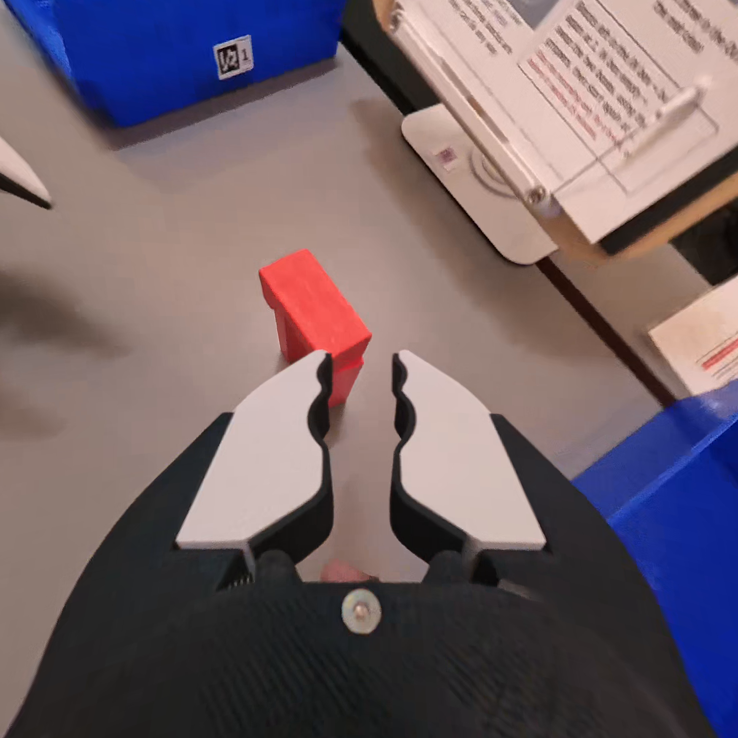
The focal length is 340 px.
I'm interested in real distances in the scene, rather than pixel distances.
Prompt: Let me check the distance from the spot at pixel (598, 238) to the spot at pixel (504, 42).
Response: 15.8 centimeters.

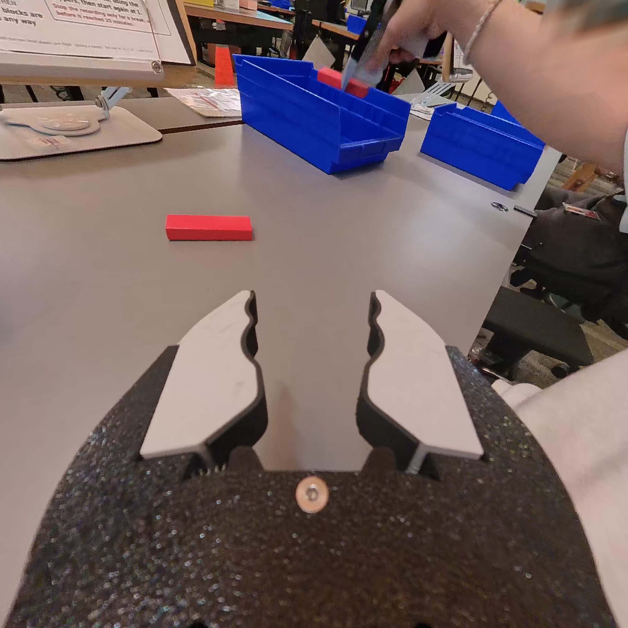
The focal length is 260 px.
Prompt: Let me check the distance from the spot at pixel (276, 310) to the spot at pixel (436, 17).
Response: 43.7 centimeters.

